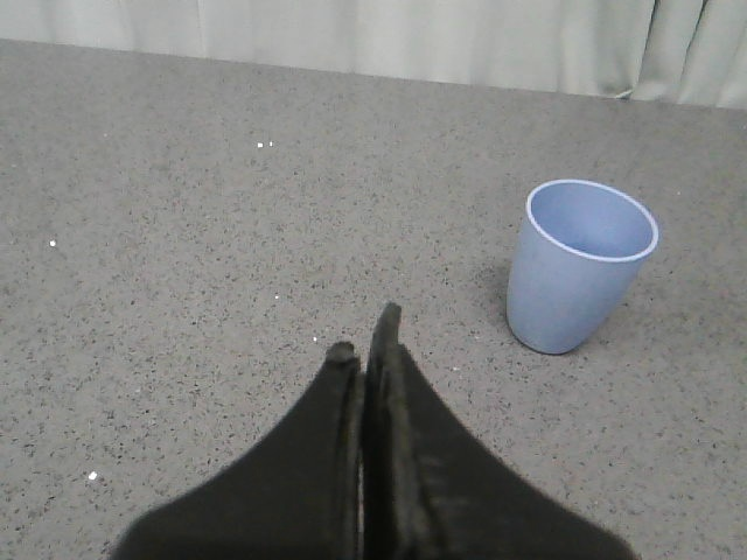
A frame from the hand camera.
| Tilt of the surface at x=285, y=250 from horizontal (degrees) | 0 degrees |
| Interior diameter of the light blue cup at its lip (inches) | 2.9 inches |
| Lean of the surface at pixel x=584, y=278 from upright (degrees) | 4 degrees |
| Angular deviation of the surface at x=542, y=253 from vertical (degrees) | 4 degrees |
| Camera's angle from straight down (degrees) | 45 degrees |
